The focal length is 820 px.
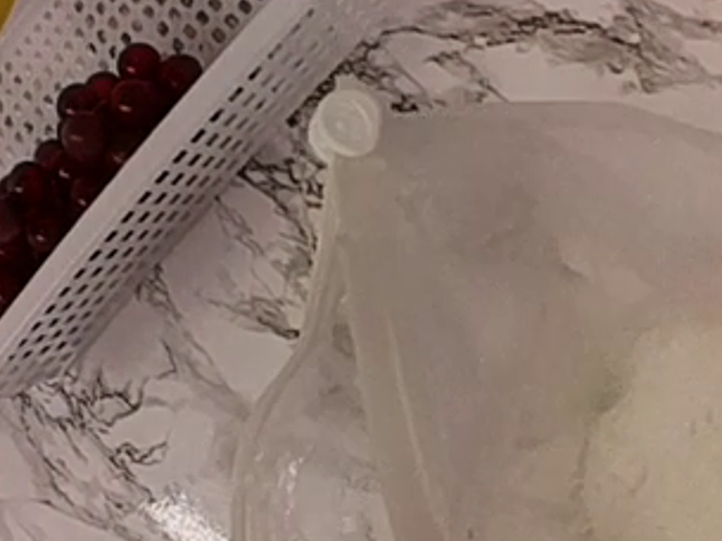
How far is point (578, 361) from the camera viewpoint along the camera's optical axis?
0.30 metres

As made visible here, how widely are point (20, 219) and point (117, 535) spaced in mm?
159

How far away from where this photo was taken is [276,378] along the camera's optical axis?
34.6cm

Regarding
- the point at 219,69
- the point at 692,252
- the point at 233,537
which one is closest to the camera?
the point at 219,69

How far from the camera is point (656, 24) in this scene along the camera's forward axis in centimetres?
31.0

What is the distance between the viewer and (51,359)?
14.61 inches

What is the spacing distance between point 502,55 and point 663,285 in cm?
11.9

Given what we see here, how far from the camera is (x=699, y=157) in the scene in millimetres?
294

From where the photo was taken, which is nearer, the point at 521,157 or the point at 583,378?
the point at 583,378

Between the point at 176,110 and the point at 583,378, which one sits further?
the point at 583,378

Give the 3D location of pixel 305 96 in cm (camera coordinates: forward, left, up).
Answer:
(35.9, 2.5, 7.7)

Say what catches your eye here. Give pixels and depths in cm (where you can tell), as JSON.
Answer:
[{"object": "zipper", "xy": [385, 423]}, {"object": "cauliflower", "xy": [718, 471], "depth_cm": 25.6}]

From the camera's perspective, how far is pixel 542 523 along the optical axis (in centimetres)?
28.7

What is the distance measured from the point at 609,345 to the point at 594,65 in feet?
0.38

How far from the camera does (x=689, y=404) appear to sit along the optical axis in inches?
10.55

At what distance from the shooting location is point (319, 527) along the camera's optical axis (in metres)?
0.34

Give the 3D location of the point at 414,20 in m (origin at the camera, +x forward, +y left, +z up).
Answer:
(0.353, -0.023, 0.111)

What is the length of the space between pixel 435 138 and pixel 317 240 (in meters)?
0.07
